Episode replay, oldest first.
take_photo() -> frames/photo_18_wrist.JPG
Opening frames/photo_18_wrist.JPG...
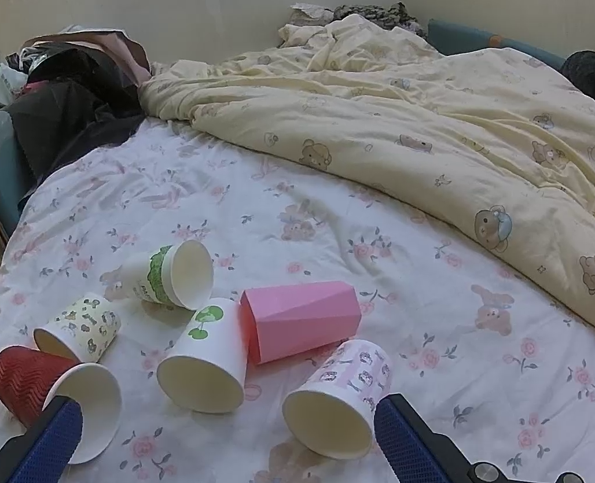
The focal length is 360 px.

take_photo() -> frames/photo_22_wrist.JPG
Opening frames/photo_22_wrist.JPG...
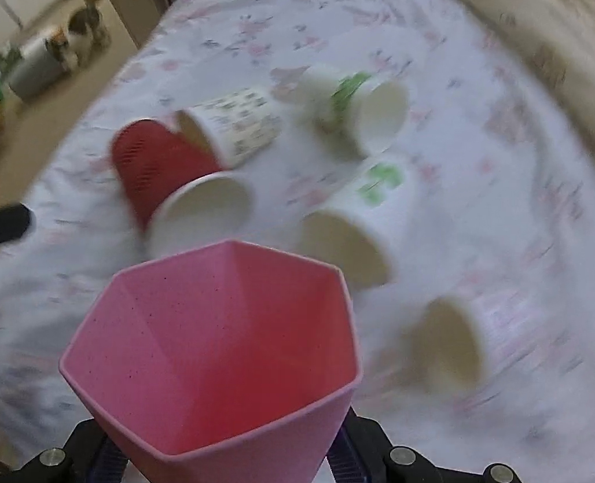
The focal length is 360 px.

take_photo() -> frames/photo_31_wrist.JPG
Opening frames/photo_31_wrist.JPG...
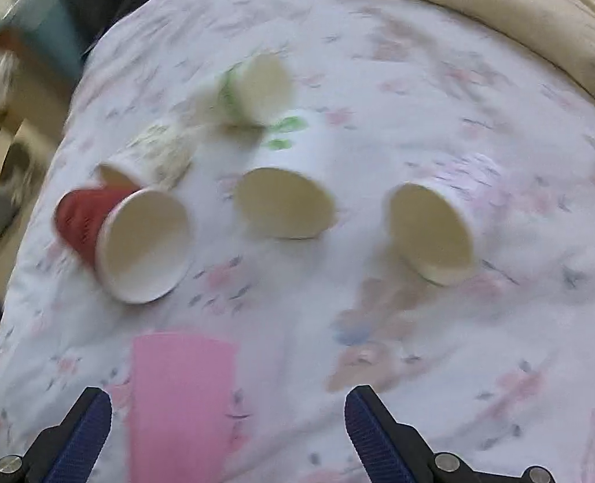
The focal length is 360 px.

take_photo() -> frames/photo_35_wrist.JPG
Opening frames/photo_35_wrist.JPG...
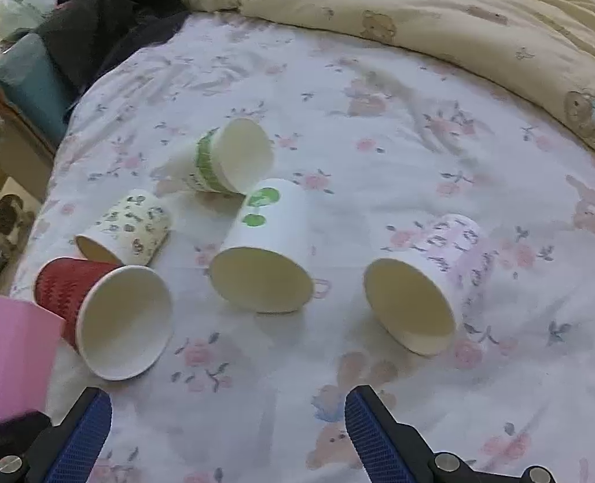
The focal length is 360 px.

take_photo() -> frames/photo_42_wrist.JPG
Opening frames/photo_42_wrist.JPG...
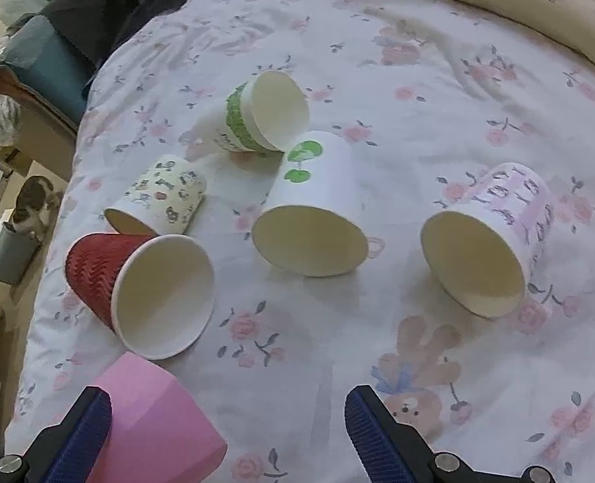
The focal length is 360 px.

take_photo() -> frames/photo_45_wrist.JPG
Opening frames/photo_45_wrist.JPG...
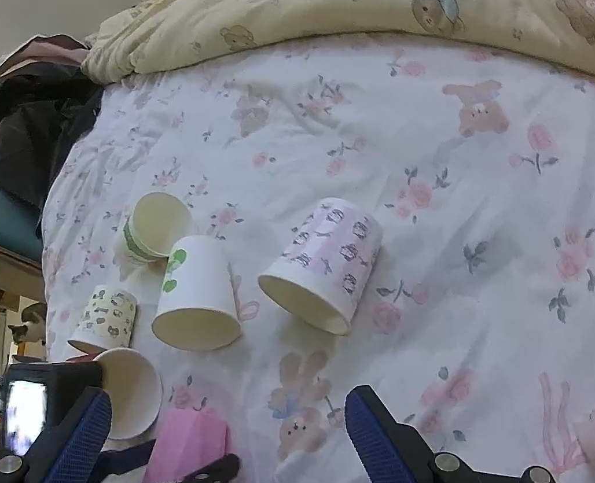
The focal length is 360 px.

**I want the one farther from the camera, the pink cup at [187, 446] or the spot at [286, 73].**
spot at [286, 73]

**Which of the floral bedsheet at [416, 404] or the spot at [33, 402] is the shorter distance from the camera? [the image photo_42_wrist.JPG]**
floral bedsheet at [416, 404]

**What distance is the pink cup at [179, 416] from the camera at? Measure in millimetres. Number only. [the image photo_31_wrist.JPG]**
169

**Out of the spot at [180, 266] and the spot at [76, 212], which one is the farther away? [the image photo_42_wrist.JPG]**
spot at [76, 212]

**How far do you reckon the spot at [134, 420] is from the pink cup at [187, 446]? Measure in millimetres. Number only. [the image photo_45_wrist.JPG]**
107

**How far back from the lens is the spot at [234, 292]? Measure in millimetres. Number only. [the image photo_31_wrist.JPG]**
257

